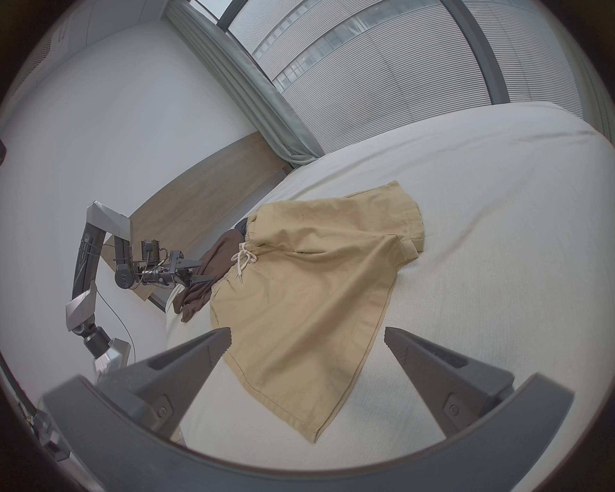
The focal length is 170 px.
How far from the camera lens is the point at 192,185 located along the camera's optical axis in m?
0.88

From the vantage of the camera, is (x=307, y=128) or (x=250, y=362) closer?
(x=250, y=362)

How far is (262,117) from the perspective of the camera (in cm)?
107.0

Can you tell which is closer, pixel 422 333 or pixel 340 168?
pixel 422 333

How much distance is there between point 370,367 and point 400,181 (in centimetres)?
35.0

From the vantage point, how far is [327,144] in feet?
3.94

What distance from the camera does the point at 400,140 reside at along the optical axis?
0.54 meters

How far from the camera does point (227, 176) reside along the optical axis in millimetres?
1031

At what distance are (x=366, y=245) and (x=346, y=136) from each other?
1.24 m

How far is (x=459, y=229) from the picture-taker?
16.4 cm

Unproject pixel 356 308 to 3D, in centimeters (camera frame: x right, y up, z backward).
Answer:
(5.3, -6.8, -17.2)

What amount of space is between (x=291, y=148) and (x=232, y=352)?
136.8 cm

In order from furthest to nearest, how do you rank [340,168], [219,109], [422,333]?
[219,109]
[340,168]
[422,333]

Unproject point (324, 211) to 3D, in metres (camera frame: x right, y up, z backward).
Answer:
(0.036, 0.070, -0.335)

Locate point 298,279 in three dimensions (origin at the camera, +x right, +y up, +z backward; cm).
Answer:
(-1.6, -5.7, -28.0)

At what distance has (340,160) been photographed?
2.520 feet

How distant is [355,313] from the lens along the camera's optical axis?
0.563 ft

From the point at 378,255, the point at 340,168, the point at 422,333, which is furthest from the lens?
the point at 340,168

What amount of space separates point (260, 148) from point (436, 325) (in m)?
1.47

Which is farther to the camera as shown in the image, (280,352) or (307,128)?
(307,128)

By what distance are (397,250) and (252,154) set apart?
4.376 ft

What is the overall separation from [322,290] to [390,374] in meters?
0.14

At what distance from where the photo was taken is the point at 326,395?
0.12 metres
